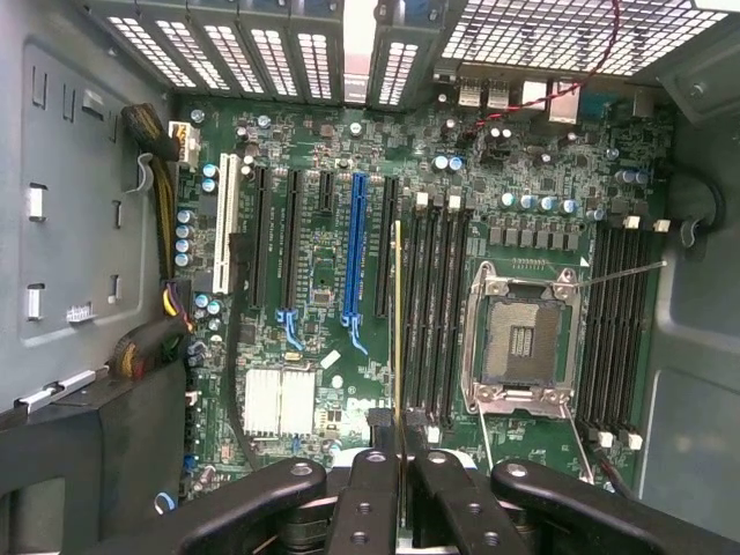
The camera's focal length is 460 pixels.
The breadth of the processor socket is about 7.8 cm.
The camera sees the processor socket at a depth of 30.3 cm.
